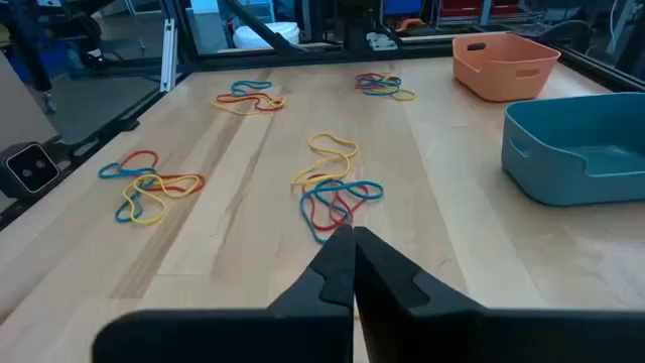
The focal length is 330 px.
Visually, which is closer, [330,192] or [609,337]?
[609,337]

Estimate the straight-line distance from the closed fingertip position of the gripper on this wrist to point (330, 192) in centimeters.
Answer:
21.7

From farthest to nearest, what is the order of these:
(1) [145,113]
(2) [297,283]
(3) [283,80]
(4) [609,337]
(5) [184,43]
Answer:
(5) [184,43], (3) [283,80], (1) [145,113], (2) [297,283], (4) [609,337]

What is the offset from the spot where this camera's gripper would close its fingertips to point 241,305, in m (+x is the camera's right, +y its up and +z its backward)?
(-0.069, -0.067, -0.118)

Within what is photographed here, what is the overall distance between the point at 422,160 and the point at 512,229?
12.0 centimetres

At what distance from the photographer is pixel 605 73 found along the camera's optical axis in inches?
19.29

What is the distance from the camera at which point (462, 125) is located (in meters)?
0.418

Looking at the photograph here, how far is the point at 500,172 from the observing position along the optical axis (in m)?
0.330

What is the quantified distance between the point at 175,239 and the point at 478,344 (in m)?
0.293

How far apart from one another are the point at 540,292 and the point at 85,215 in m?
0.401

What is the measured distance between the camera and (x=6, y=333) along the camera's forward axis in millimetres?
224

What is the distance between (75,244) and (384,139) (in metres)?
0.335

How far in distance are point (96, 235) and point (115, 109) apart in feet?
1.294

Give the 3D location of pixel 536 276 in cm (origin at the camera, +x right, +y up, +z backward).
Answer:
(14.8, -6.6, -22.8)

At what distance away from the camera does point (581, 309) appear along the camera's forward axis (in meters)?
0.206

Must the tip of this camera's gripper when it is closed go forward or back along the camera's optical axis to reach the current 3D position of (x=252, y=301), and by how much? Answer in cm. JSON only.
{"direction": "forward", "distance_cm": 12.0}

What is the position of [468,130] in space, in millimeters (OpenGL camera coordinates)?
(177, 65, -405)

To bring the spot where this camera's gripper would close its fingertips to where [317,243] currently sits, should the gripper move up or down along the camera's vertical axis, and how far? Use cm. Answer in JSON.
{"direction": "down", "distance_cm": 3.1}

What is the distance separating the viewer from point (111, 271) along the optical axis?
261mm

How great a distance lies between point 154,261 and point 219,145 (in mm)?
192

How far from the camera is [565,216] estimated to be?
0.895 ft

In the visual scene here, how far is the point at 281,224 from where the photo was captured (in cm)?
29.2

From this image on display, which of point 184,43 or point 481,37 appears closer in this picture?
point 481,37

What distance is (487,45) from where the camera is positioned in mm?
550

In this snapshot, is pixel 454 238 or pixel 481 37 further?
pixel 481 37

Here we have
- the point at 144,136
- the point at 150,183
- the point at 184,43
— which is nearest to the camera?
the point at 150,183

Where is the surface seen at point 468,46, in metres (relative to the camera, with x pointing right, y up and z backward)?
(0.239, 0.228, -0.546)
